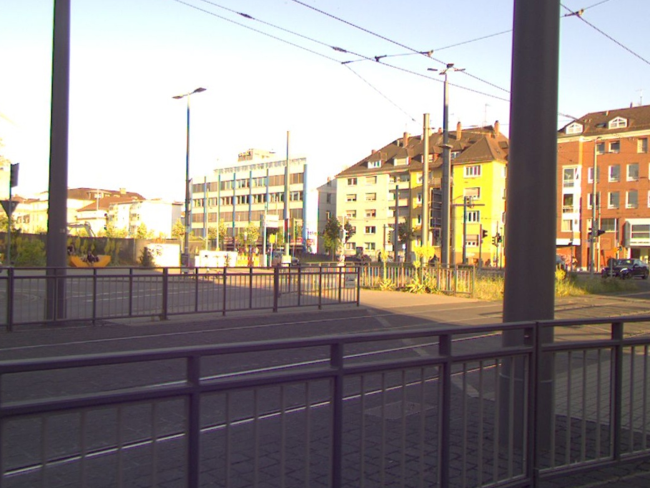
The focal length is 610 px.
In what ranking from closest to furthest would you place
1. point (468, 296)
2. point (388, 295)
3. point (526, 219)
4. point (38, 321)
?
point (526, 219) → point (38, 321) → point (388, 295) → point (468, 296)

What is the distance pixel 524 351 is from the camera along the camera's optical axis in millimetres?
3527

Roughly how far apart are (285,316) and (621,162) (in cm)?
8076

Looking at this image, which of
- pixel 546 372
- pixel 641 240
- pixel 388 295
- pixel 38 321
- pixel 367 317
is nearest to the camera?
pixel 546 372

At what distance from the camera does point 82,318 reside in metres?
10.2

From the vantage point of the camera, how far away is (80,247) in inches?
1764

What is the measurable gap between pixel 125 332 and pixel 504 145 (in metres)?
6.40

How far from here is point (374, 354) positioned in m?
7.99

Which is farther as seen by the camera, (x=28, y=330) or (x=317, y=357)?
(x=28, y=330)

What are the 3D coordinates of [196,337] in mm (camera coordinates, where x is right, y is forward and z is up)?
(-1895, 8817, -1318)

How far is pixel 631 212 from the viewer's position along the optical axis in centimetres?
8169

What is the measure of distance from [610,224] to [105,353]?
8510 centimetres

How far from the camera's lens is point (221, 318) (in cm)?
1103

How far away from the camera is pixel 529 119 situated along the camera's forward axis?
179 inches

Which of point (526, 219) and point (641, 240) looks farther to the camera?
point (641, 240)

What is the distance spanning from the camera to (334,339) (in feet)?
29.7

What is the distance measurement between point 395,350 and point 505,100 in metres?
4.47

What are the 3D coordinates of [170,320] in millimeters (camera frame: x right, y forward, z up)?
(-2664, 10267, -1270)

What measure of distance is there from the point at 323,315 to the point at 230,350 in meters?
4.90

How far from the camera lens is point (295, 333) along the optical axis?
31.1 ft

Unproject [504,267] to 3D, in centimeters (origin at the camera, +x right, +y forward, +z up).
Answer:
(124, 453, -16)

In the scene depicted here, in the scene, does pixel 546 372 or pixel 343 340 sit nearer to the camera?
pixel 546 372

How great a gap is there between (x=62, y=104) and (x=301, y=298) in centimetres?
781
